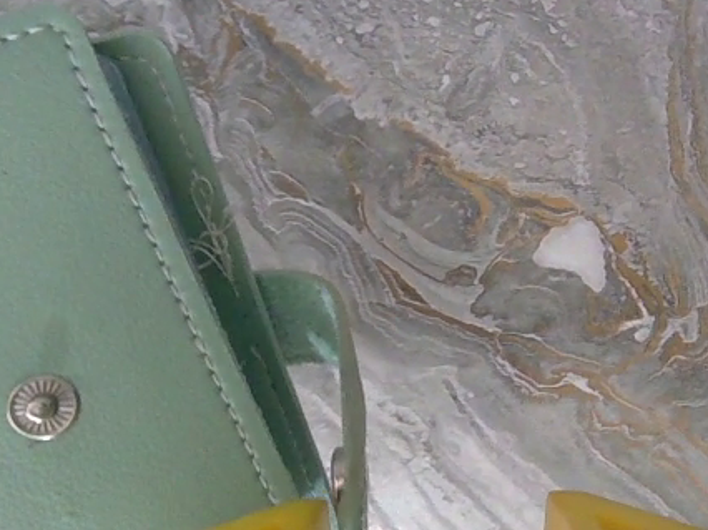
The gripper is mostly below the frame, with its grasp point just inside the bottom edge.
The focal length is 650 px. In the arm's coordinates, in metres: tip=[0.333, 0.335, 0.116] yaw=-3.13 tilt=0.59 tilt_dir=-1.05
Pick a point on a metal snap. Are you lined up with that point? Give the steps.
Metal snap: at (42, 404)
Spot straight below the gripper: (543, 425)
Offset right in the image ≈ -0.055 m
Offset up in the image ≈ 0.019 m
Image right, in the arm's axes = (cos(yaw), sin(yaw)) = (cos(-3.13), sin(-3.13)) = (-1.000, -0.012)
Image up, in the arm's axes = (-sin(yaw), cos(yaw)) = (0.012, -1.000)
Move = offset right × image right + offset up × image up = -0.055 × (-1.000, -0.012) + 0.019 × (0.012, -1.000) = (0.055, -0.018) m
New position = tip + move = (0.333, 0.335) + (0.055, -0.018) = (0.388, 0.317) m
Length of the move = √(0.055² + (-0.018)²) = 0.058 m
Lined up (within 0.02 m)? 0.058 ≥ 0.02, so no
